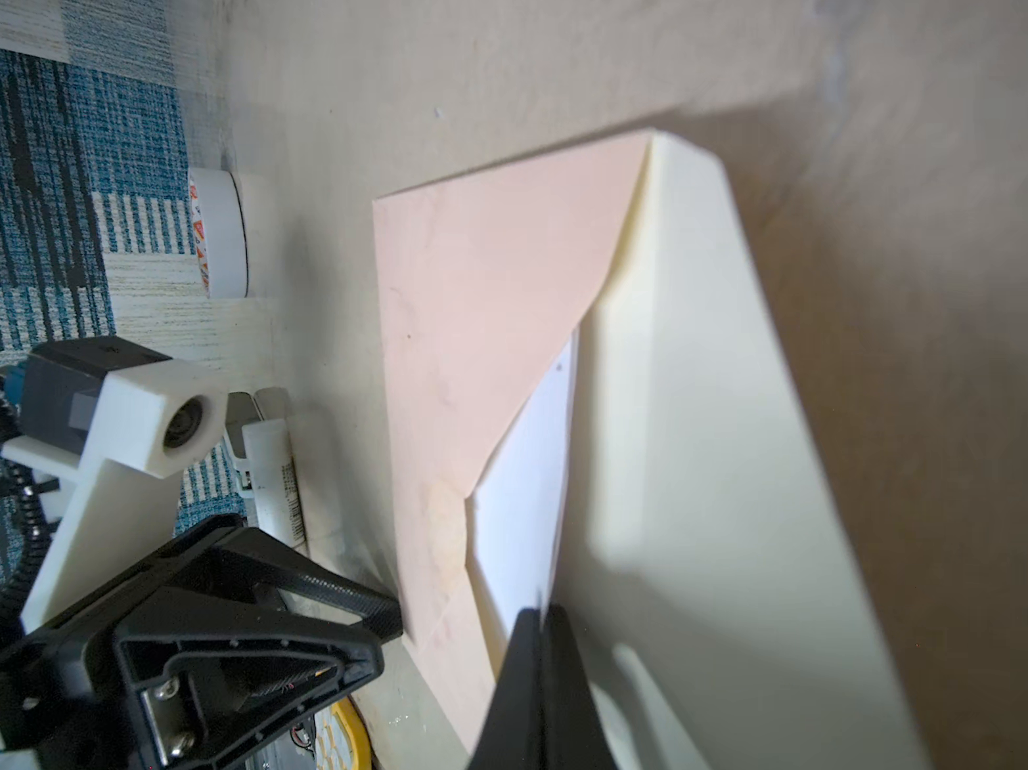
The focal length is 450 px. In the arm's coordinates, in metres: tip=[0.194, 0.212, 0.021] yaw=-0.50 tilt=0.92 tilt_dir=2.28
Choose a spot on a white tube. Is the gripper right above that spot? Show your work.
White tube: at (273, 480)
Going straight down, the gripper lands at: (560, 623)
Error right in the picture ≈ -0.260 m
Error up in the picture ≈ -0.044 m (measured parallel to the ground, though from here the point appears above the landing spot)
Picture right, in the arm's axes = (cos(yaw), sin(yaw)) = (cos(-0.50), sin(-0.50)) = (0.878, -0.479)
Picture up, in the arm's axes = (-sin(yaw), cos(yaw)) = (0.479, 0.878)
Move = error right × picture right + error up × picture up = -0.260 × (0.878, -0.479) + (-0.044) × (0.479, 0.878) = (-0.249, 0.086) m
Goal = tip + move = (0.194, 0.212) + (-0.249, 0.086) = (-0.055, 0.298) m
Distance to move = √((-0.249)² + 0.086²) = 0.263 m
Lined up (within 0.02 m)? 0.263 ≥ 0.02, so no
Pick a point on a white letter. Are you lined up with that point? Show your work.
White letter: at (526, 487)
Going straight down, the gripper lands at: (560, 623)
Error right in the picture ≈ -0.008 m
Error up in the picture ≈ 0.027 m
Picture right, in the arm's axes = (cos(yaw), sin(yaw)) = (cos(-0.50), sin(-0.50)) = (0.878, -0.479)
Picture up, in the arm's axes = (-sin(yaw), cos(yaw)) = (0.479, 0.878)
Move = error right × picture right + error up × picture up = -0.008 × (0.878, -0.479) + 0.027 × (0.479, 0.878) = (0.006, 0.028) m
Goal = tip + move = (0.194, 0.212) + (0.006, 0.028) = (0.200, 0.240) m
Distance to move = √(0.006² + 0.028²) = 0.029 m
Lined up (within 0.02 m)? 0.029 ≥ 0.02, so no
